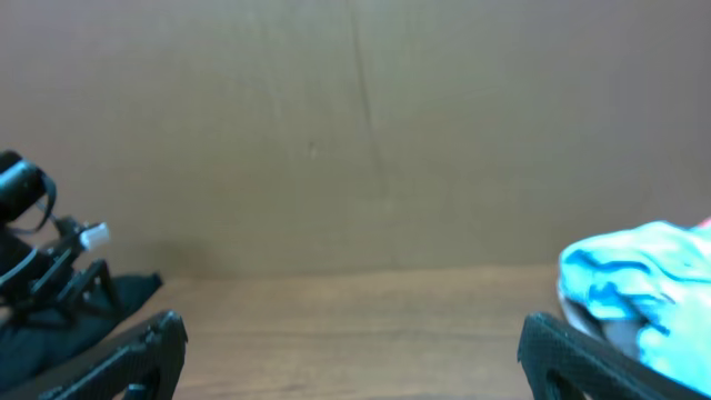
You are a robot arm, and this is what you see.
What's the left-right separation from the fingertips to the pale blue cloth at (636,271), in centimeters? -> 26.5 cm right to line up with the pale blue cloth at (636,271).
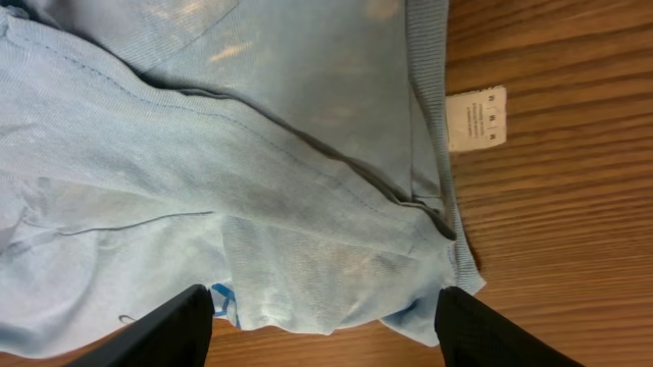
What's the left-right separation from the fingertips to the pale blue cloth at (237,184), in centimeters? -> 4.3 cm left to line up with the pale blue cloth at (237,184).
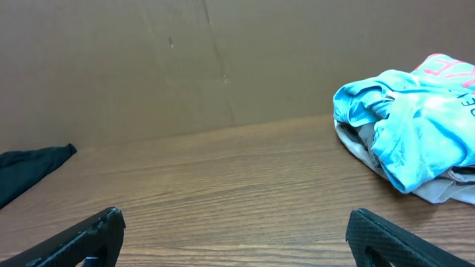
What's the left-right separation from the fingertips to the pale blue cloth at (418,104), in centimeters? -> 22.6 cm right to line up with the pale blue cloth at (418,104).
